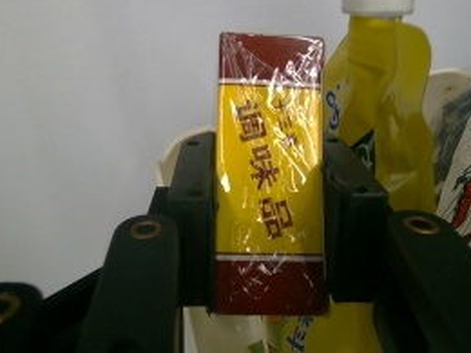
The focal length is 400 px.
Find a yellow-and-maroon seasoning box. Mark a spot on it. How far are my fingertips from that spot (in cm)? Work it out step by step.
Where the fingertips would meet: at (256, 158), depth ≈ 11.2 cm
Yellow-and-maroon seasoning box: at (270, 268), depth ≈ 8.4 cm
Ahead = object depth - fingertip depth = 8.4 - 11.2 = -2.8 cm
Right of the fingertips ≈ 0.1 cm
Down from the fingertips ≈ 2.2 cm
Straight-line distance = sqrt(ahead^2 + right^2 + down^2) = sqrt((-2.8)^2 + 0.1^2 + 2.2^2) = 3.6 cm
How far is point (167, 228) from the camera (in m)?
0.070
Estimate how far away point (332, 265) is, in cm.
7.9
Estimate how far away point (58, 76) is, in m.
0.296
